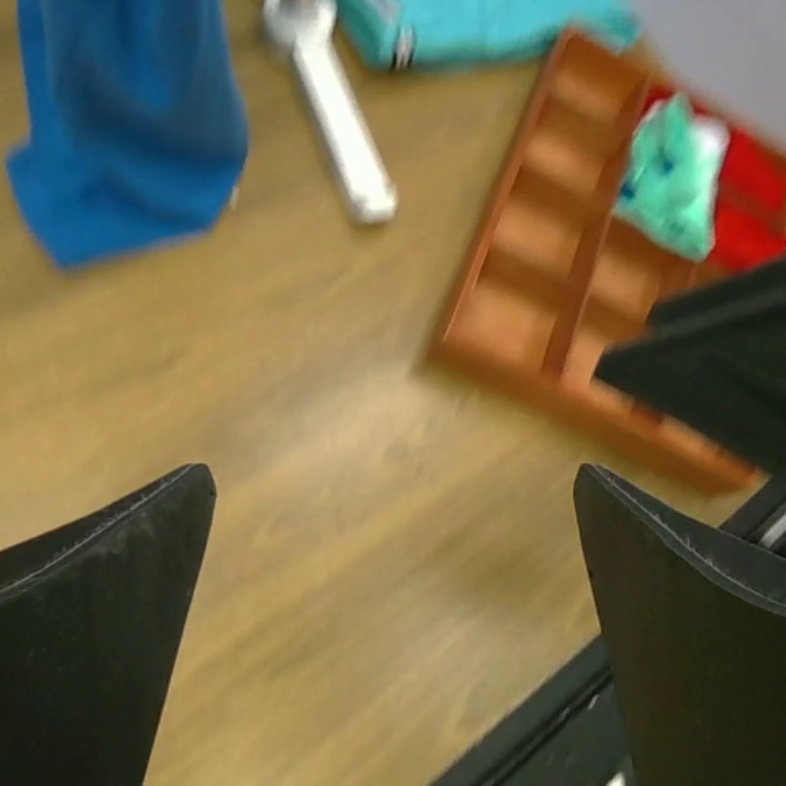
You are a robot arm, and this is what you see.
L/R of the blue cloth seen at [130, 162] w.r.t. gripper - Left
approach-axis distance from the gripper tips to the blue cloth seen at [130, 162] - 30 centimetres
